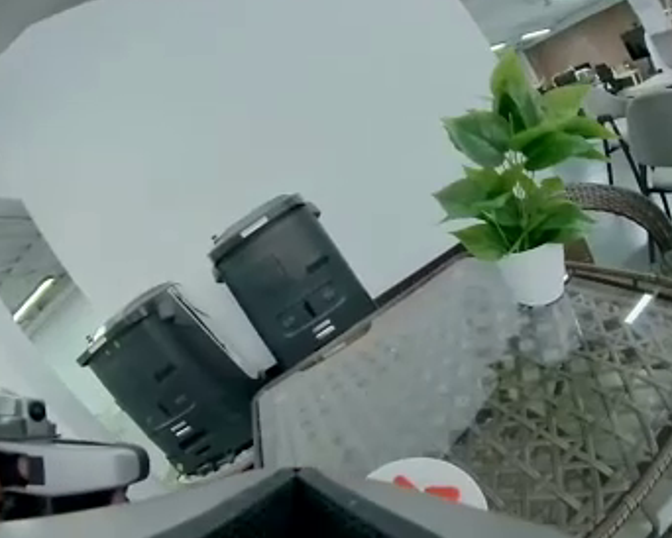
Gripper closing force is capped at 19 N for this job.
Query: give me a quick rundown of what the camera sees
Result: A tilted indoor view of a woven table with a glass top, holding a potted plant and a white dish with red pieces on it. Two dark lidded bins stand beside it near a plain pale wall. Chairs and more of the room show in the background, and parts of the robot or gripper are at the bottom edge.
Query: Distance of point x=270, y=362 from camera < 3 m? Format: JSON
Result: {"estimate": true}
Query: Compared with point x=450, y=407, is point x=537, y=421 closer to the camera? Format: JSON
Result: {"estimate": true}
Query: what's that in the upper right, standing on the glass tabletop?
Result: It's a leafy green plant in a white pot.
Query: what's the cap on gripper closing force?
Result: 19 N
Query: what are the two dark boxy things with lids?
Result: lidded bins
Query: How far does the camera sit from the plate located at x=427, y=480 (metres)? Format: JSON
Result: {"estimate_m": 0.247}
